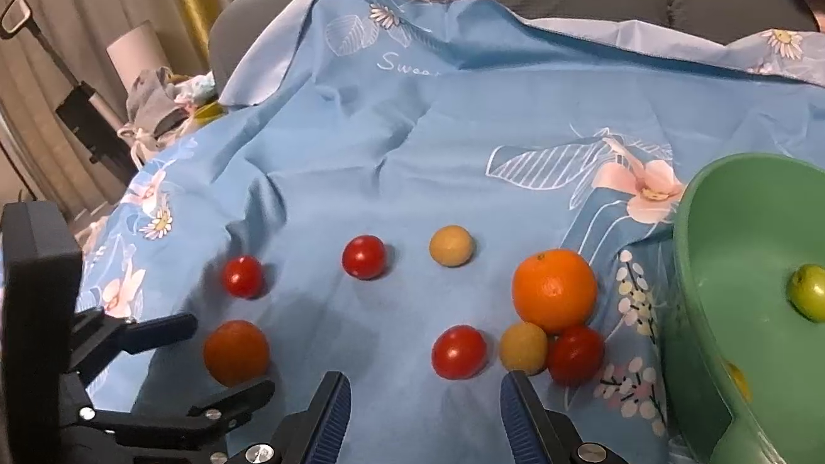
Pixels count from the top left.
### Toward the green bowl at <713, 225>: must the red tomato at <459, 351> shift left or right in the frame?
Right.

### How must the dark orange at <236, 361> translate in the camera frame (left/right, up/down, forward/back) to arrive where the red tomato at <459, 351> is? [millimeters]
Right 124 mm / up 12 mm / back 14 mm.

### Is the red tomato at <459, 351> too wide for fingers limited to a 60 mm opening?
No.

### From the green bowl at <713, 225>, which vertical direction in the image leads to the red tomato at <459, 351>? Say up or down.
Down.

